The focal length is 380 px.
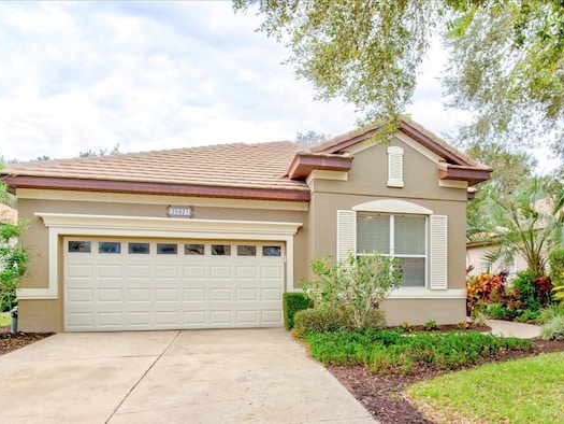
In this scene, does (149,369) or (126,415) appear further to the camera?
(149,369)

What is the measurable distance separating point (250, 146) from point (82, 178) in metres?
5.54

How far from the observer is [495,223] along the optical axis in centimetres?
1198

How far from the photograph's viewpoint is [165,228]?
29.2 feet

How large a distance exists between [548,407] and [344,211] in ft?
18.8

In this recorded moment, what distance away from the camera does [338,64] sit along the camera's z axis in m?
5.81

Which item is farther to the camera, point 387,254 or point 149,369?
point 387,254

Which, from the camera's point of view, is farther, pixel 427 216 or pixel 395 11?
pixel 427 216

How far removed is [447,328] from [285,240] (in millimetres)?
4442

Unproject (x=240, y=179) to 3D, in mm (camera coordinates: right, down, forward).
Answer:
(-1049, -820, 9480)

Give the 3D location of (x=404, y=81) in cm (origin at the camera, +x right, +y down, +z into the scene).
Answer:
(197, -209, 605)

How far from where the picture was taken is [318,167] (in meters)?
8.97

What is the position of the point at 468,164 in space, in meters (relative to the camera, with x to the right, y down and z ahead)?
(4.85, -1.24, 9.77)

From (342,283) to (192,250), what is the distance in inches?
154

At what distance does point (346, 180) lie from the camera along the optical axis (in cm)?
920

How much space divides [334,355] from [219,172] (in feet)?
18.4

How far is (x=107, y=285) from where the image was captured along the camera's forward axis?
876 centimetres

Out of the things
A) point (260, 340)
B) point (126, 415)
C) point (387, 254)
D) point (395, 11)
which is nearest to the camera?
point (126, 415)

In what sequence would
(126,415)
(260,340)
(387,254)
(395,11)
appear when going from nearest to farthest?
(126,415) → (395,11) → (260,340) → (387,254)

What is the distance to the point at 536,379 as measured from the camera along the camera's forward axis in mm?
4753

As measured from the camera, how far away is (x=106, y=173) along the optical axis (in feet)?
28.9

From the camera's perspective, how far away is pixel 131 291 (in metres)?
8.83

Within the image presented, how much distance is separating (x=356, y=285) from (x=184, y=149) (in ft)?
22.5
